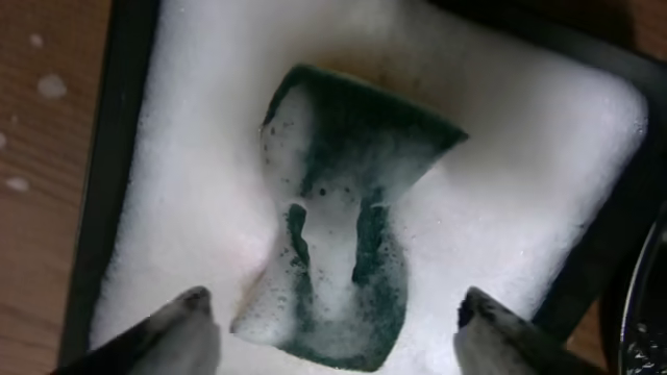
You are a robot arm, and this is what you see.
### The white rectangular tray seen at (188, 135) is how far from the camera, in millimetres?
The depth is 139 millimetres.

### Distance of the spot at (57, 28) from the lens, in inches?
I'd say 5.5 inches.

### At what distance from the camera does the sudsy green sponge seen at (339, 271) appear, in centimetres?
The depth is 13.0 centimetres.

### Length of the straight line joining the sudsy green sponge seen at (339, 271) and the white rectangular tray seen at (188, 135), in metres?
approx 0.082 metres

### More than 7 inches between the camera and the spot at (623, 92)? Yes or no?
no

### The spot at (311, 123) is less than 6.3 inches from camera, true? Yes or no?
yes

